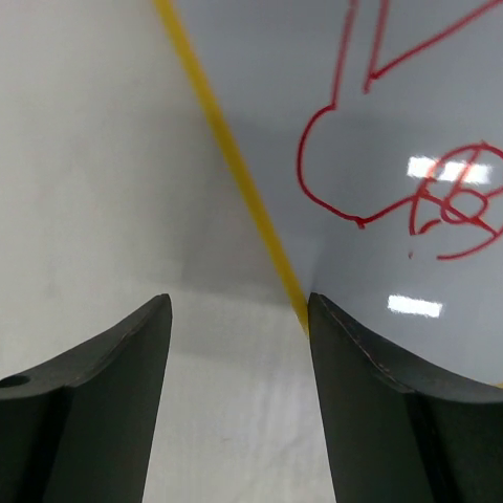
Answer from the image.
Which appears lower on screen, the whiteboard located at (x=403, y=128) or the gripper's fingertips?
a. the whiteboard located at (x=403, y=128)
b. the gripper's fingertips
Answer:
b.
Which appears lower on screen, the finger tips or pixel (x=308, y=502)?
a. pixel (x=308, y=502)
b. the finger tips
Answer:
a.
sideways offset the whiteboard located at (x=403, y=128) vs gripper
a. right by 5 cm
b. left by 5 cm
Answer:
a.
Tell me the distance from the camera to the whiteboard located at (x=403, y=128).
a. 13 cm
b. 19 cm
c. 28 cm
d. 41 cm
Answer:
a.
